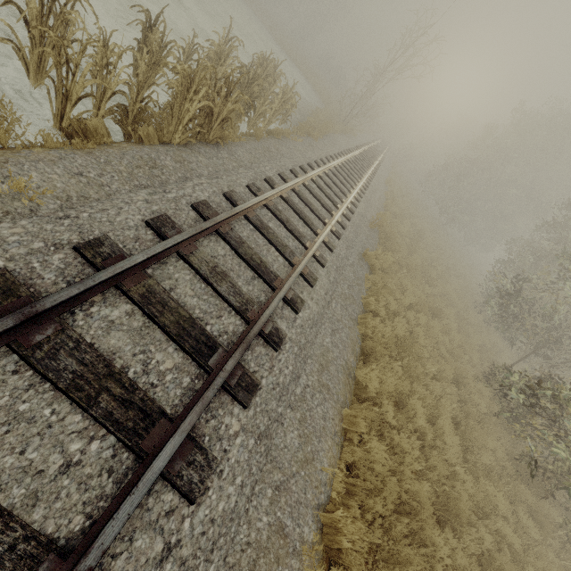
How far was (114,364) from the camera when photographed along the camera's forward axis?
8.53ft

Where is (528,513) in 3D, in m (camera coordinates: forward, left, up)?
(7.70, -6.56, -6.15)

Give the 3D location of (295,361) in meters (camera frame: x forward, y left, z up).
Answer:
(4.27, -0.15, -1.14)

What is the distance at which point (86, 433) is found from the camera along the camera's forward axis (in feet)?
7.25

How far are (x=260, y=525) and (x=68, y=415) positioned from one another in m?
2.06

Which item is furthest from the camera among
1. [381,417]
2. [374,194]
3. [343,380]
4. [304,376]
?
[374,194]

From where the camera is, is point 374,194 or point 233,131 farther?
point 374,194

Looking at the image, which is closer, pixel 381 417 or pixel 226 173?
pixel 381 417

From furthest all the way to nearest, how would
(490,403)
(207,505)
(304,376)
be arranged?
(490,403) > (304,376) > (207,505)

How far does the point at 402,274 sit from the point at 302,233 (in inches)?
267

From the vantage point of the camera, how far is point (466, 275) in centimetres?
2408

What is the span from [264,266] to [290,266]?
0.83 m

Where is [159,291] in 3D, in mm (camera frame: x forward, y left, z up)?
(3271, 1447, -66)

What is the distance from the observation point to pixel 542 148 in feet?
78.0

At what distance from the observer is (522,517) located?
7.05 meters

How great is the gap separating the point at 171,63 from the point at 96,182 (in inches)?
108

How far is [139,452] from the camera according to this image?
2.31 metres

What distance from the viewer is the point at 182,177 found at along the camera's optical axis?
5.16 metres

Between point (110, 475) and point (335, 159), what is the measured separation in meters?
14.4

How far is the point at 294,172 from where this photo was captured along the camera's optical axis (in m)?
8.74

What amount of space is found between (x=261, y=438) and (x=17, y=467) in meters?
2.08

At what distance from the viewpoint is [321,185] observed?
9883 mm

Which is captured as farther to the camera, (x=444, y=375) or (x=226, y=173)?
(x=444, y=375)
